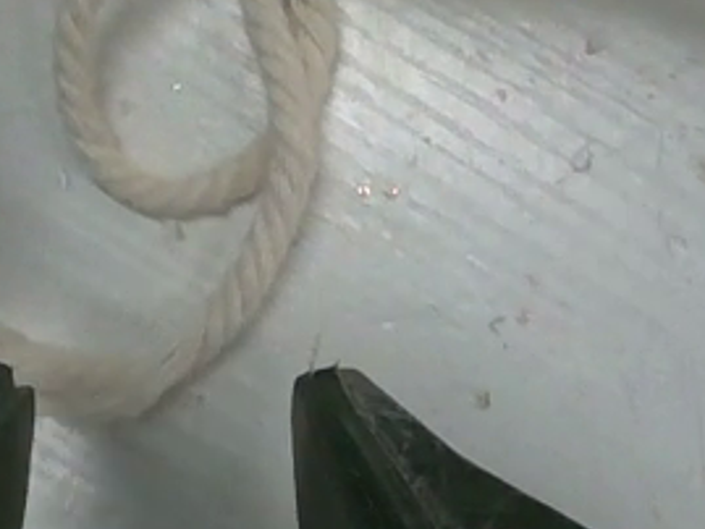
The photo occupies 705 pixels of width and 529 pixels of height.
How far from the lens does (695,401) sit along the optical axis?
16.8 cm

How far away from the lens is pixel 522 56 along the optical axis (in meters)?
0.170

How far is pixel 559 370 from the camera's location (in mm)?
169

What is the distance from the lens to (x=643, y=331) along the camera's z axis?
16.9 cm

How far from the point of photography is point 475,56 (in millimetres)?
170

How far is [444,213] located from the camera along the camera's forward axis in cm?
17.0

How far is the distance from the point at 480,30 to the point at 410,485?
8.8 centimetres

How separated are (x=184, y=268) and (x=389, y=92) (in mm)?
40

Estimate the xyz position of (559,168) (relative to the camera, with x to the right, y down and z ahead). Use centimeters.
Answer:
(2.9, -1.4, 17.0)

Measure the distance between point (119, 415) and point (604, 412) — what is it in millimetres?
71

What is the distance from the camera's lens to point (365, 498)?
0.102 m

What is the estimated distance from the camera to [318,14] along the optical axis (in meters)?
0.171

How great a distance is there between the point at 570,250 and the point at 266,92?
0.050 metres

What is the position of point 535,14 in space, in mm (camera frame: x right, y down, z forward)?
(26, -36, 170)

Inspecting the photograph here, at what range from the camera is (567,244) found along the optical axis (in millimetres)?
169

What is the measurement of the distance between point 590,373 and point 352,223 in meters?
0.040

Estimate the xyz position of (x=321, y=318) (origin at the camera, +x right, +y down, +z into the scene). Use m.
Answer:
(-0.005, 0.008, 0.170)
